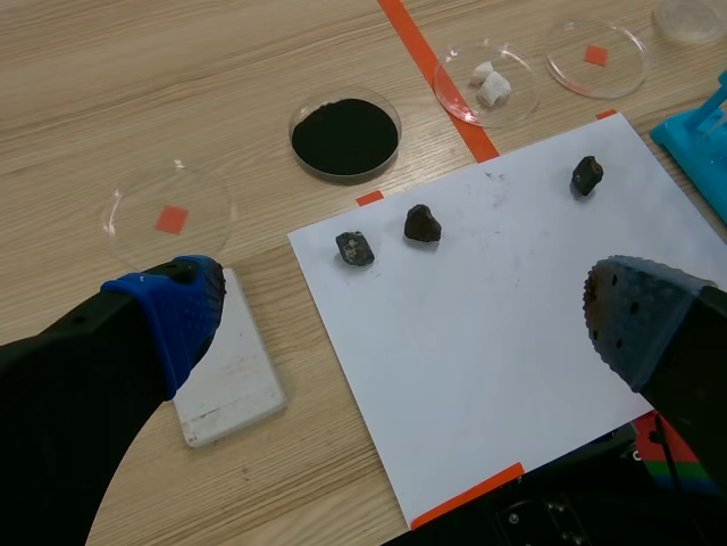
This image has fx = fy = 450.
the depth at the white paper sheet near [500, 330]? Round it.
12 in
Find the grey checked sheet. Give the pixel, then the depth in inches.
This photo doesn't show any grey checked sheet.
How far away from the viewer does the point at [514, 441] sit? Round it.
11 in
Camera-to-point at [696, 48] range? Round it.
16 in
